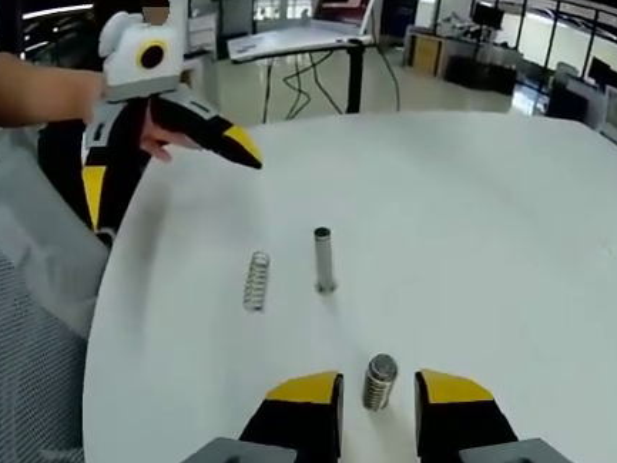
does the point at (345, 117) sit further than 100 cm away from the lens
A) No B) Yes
A

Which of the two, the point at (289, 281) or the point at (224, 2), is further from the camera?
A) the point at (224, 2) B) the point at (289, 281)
A

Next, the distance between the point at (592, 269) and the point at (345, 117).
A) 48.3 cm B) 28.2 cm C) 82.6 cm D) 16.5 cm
A

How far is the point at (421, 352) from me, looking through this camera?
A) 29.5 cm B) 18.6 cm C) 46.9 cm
B

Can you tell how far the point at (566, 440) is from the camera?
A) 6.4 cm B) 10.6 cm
B

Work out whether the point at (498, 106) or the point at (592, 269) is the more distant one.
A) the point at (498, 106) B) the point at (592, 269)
A

